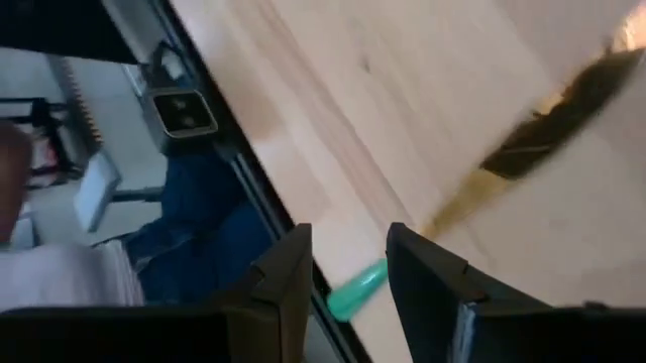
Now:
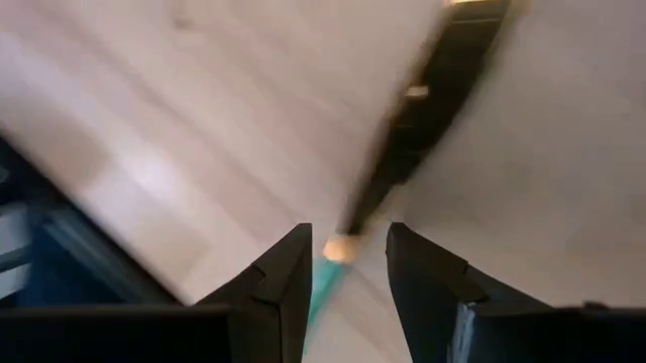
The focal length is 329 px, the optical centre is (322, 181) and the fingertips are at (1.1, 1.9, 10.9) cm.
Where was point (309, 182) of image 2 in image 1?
[417, 184]
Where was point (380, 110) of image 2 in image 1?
[478, 152]
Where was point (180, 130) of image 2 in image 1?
[341, 128]
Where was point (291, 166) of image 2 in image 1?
[408, 171]
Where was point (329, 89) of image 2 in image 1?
[448, 132]
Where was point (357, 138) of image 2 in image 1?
[458, 166]
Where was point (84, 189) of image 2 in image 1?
[256, 141]
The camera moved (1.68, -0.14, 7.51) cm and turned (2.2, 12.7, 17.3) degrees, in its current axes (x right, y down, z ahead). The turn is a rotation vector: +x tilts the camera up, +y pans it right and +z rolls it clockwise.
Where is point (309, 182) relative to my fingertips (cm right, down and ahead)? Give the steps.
Same point in image 1: (417, 184)
Lens distortion: small
Corrected for the turn = (417, 184) rotated by (-2.2, -12.7, -17.3) degrees = (341, 180)
Shift in x = 341 - 309 = 32 px
Pixels from centre = 341 - 322 = 19 px
Depth = (focal length * move right - pixels from centre * move ahead) / shift = (329 * 1.68 - 19 * 7.51) / 32 = (552.72 - 142.69) / 32 = 410.03 / 32 = 12.8 cm
Right of the camera = (x - centre x) * depth / focal length = (309 - 322) * 12.8 / 329 = -0.5 cm
Down from the camera = (y - centre y) * depth / focal length = (182 - 181) * 12.8 / 329 = 0.0 cm
Offset = (right, down, depth) - fingertips = (-0.5, 0.0, 12.8) - (1.1, 1.9, 10.9) = (-1.6, -1.9, 1.9) cm
Between the fingers? no
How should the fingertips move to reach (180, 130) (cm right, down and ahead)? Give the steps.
Same point in image 1: (341, 128)
Lens distortion: small
Corrected for the turn = (341, 128) rotated by (-2.2, -12.7, -17.3) degrees = (254, 148)
Shift in x = 254 - 180 = 74 px
Pixels from centre = 254 - 322 = -68 px
Depth = (focal length * move right - pixels from centre * move ahead) / shift = (329 * 1.68 - (-68) * 7.51) / 74 = (552.72 - (-510.68)) / 74 = 1063.4 / 74 = 14.4 cm
Right of the camera = (x - centre x) * depth / focal length = (180 - 322) * 14.4 / 329 = -6.2 cm
Down from the camera = (y - centre y) * depth / focal length = (130 - 181) * 14.4 / 329 = -2.2 cm
Offset = (right, down, depth) - fingertips = (-6.2, -2.2, 14.4) - (1.1, 1.9, 10.9) = (-7.3, -4.1, 3.5) cm
Between the fingers? no
